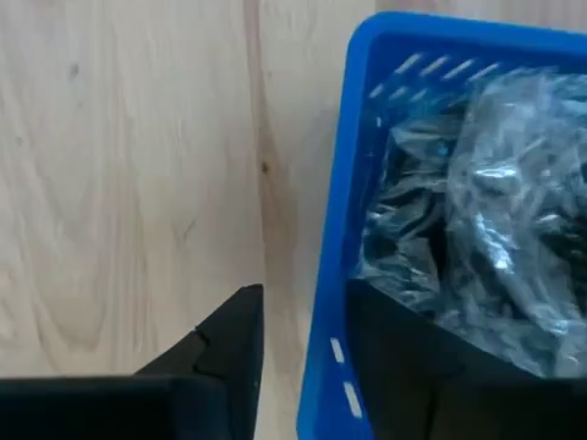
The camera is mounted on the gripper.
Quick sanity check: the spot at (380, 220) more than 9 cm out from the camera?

yep

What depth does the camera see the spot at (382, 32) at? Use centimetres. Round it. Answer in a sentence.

The camera is separated from the spot at (382, 32) by 9 cm.

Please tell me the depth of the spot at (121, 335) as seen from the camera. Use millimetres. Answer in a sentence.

In this image, the depth of the spot at (121, 335) is roughly 155 mm.

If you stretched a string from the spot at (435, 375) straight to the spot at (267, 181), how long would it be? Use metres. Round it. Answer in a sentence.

The direct distance between the spot at (435, 375) and the spot at (267, 181) works out to 0.10 m.

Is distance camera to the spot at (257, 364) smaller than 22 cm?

yep

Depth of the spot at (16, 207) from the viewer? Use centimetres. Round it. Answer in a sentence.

The distance between the lens and the spot at (16, 207) is 14 cm.

